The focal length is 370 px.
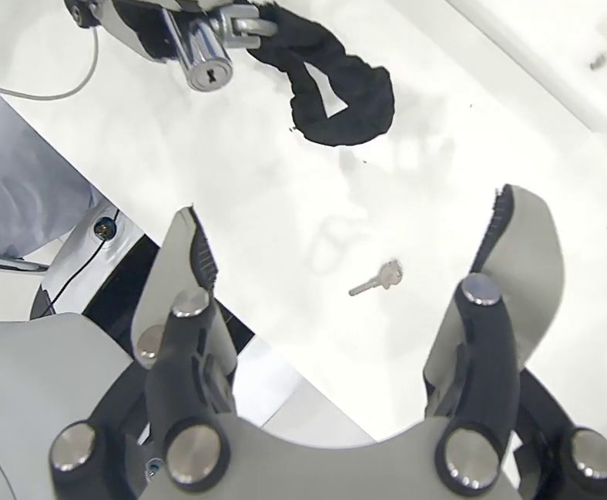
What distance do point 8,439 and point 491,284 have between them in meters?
0.443

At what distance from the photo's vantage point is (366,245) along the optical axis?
1.267 feet

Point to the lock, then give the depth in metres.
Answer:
(202, 62), 0.138 metres

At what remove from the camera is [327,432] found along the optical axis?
1215 millimetres

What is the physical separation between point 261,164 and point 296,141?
0.046m

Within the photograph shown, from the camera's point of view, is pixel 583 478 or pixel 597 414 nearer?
pixel 583 478

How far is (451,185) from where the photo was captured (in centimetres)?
34.5

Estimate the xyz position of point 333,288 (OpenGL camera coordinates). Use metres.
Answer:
(0.027, -0.043, -0.411)

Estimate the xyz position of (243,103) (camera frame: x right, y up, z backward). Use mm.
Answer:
(-67, 150, -372)

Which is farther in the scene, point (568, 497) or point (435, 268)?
point (435, 268)

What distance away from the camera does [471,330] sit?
0.077m

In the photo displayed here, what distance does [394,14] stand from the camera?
31.0 cm

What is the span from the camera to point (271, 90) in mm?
361

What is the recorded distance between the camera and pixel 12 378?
0.391 m

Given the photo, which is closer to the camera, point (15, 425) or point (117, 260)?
point (15, 425)

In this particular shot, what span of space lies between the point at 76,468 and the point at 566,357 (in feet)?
1.426

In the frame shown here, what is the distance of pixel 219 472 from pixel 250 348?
0.734 metres

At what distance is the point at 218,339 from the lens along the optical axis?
0.094 meters
